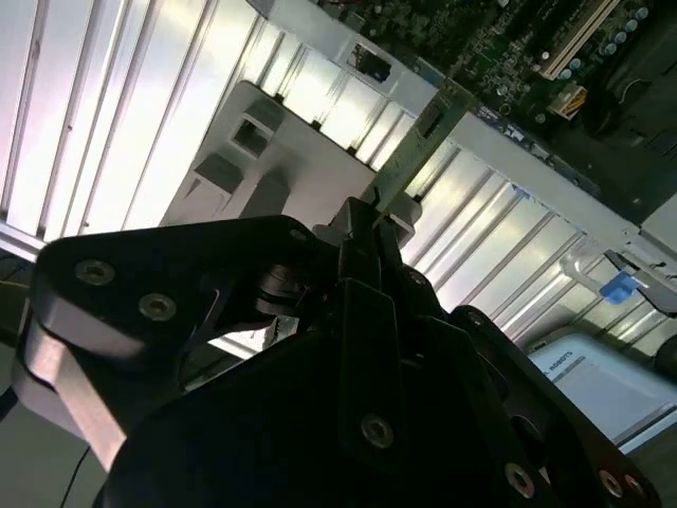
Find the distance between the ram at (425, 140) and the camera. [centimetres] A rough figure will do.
15
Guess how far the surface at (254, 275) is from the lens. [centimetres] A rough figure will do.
10
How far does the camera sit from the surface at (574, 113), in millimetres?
317
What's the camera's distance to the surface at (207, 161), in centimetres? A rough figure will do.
38
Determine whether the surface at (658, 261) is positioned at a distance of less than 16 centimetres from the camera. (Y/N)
N
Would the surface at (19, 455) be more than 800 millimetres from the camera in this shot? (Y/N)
Y
